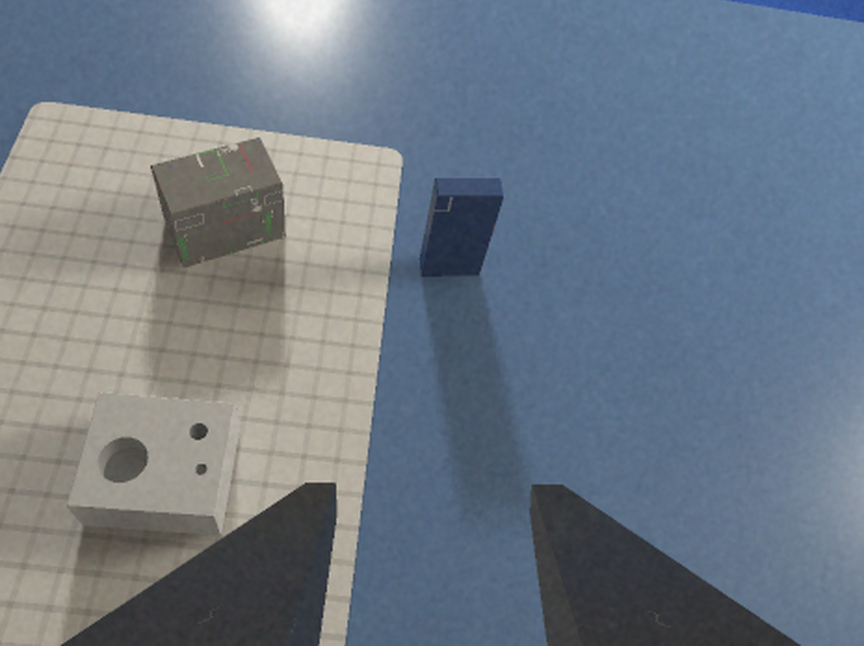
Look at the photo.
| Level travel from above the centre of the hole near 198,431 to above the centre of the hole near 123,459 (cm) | 3.8 |
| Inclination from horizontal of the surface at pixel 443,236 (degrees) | 90 |
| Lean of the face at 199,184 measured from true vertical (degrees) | 90 |
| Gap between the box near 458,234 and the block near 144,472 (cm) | 15.2 |
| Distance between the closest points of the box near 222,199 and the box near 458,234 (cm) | 8.8 |
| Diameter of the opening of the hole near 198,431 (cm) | 0.9 |
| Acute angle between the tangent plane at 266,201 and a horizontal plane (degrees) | 90 |
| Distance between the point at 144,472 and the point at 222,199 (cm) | 16.1 |
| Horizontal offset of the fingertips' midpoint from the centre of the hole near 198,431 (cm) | 14.6 |
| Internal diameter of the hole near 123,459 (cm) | 2.4 |
